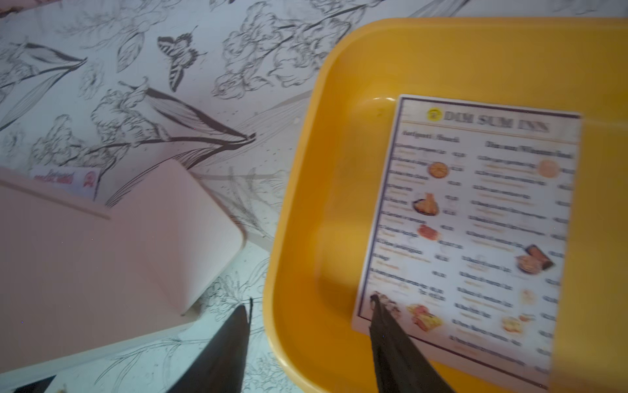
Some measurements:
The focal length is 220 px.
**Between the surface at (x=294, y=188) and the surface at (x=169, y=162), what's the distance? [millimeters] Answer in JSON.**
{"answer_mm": 198}

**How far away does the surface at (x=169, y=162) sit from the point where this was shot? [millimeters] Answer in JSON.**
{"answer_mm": 272}

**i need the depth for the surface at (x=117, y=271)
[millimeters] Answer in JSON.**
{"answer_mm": 193}

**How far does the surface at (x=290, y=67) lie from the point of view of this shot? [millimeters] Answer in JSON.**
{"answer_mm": 265}

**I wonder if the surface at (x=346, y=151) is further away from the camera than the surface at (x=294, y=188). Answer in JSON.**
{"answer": true}

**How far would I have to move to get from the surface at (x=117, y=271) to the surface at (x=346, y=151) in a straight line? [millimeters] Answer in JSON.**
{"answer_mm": 235}

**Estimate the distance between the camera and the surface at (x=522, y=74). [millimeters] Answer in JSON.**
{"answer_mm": 169}

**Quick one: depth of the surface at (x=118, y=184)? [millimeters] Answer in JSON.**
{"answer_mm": 299}

